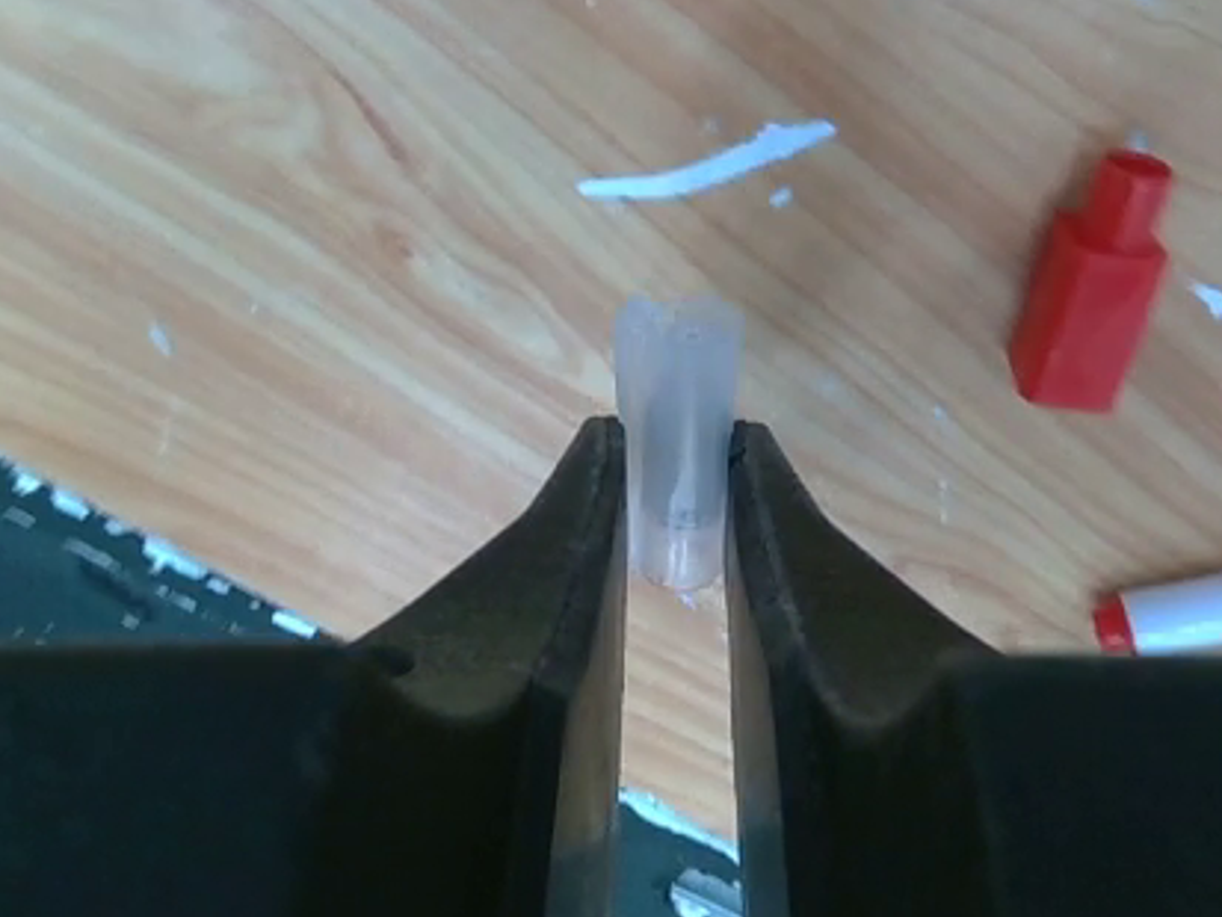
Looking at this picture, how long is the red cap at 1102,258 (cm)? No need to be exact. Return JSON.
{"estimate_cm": 3}
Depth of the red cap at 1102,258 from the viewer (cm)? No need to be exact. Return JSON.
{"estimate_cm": 14}
